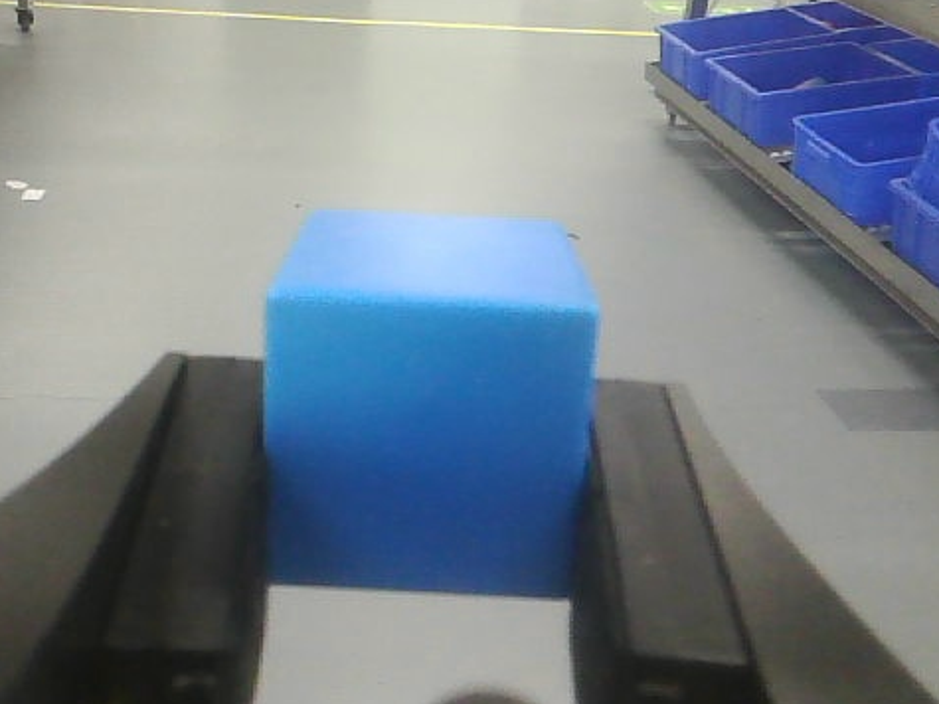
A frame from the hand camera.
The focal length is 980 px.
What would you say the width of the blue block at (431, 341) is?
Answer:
I'd estimate 3.3 centimeters.
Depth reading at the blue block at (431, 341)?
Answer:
Depth: 9.5 centimeters.
